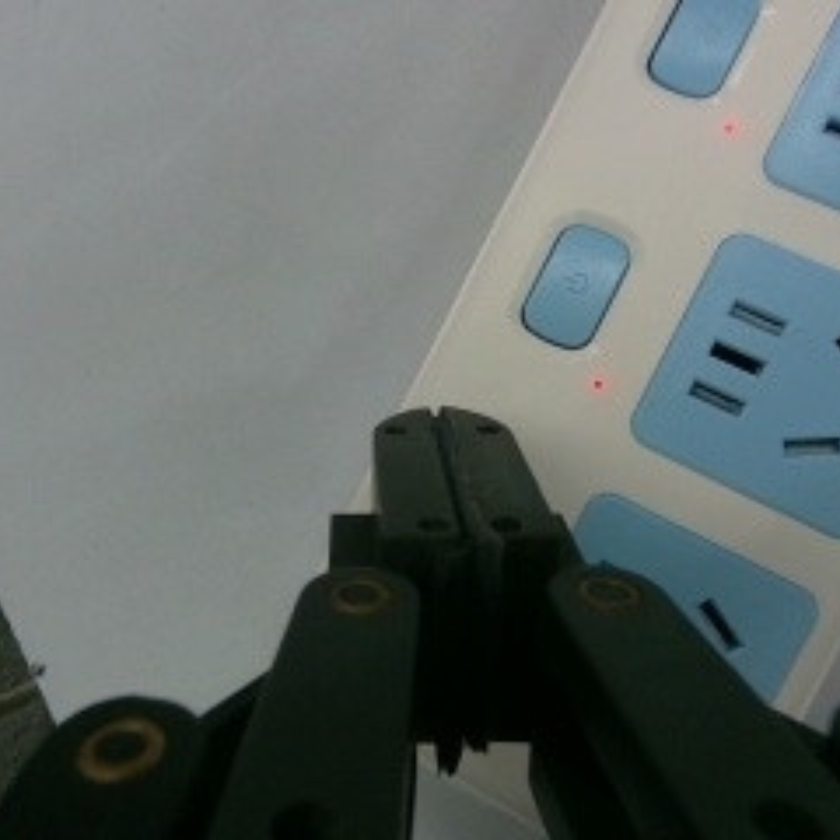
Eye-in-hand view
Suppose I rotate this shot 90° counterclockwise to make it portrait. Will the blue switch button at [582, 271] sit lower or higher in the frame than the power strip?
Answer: Lower
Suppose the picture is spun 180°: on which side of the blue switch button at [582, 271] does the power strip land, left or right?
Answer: Left
